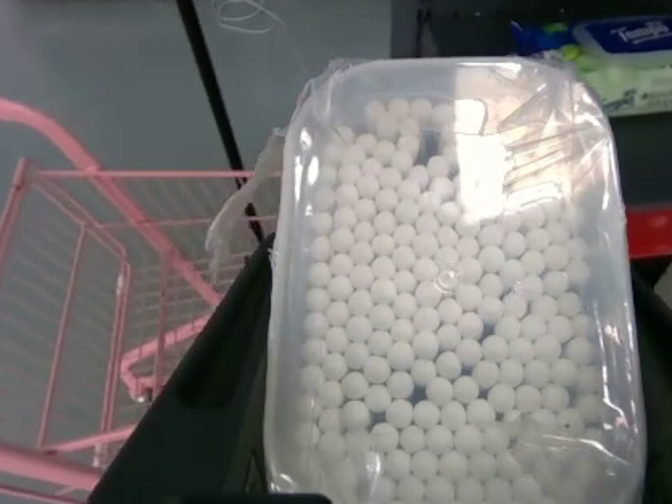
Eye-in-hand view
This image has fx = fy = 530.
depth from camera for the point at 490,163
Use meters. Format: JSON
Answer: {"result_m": 0.11}
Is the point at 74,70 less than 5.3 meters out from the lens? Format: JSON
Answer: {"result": true}
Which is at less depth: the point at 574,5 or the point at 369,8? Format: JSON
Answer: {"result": "point at 574,5"}
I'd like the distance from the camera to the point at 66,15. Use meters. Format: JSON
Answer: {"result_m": 2.36}
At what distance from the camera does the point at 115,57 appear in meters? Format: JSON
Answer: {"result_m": 2.19}
